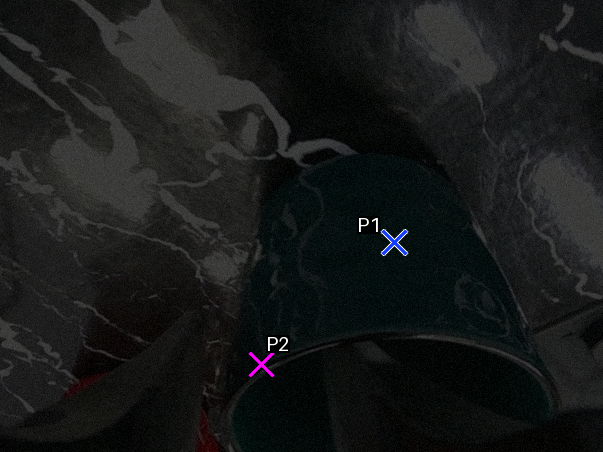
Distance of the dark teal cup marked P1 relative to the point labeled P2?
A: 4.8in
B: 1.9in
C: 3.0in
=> B
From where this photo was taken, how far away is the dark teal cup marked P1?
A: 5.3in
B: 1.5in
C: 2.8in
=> A
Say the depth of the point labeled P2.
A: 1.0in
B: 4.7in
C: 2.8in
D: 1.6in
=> B
